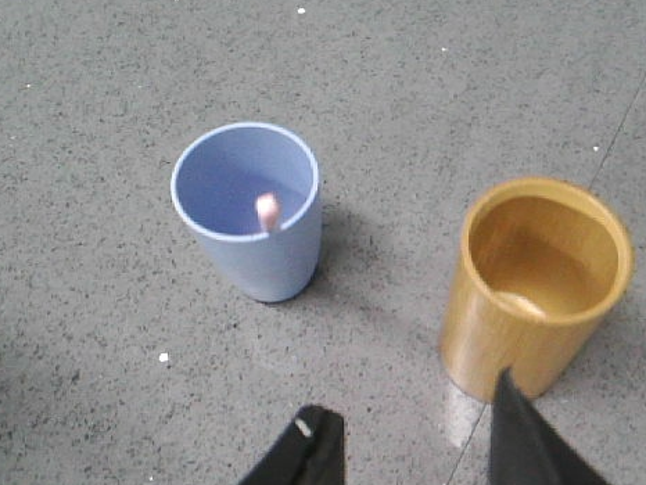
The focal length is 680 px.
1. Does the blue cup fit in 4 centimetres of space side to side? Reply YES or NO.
NO
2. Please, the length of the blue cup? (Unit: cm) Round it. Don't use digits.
eleven centimetres
